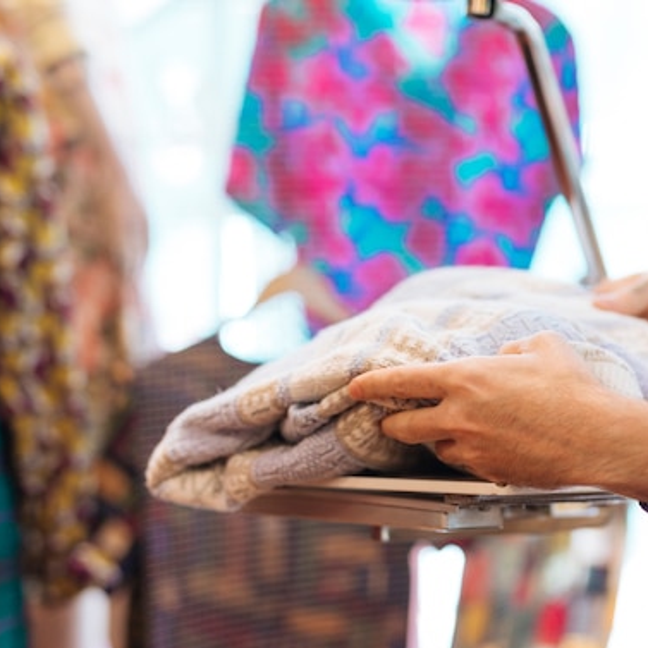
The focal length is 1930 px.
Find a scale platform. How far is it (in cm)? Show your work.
Location: (439, 506)
Edges: (250, 502), (624, 502)
Apparent span = 624 - 250 = 374 px
Real span ~ 21.7 cm
Distance from the camera = focal length * real span / apparent span = 1930 * 21.7 / 374 = 112.0 cm
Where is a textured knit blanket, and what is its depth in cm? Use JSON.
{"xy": [404, 330], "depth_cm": 110.6}
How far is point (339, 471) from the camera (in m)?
1.108
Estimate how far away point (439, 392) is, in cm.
106.3
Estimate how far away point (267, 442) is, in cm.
116.8
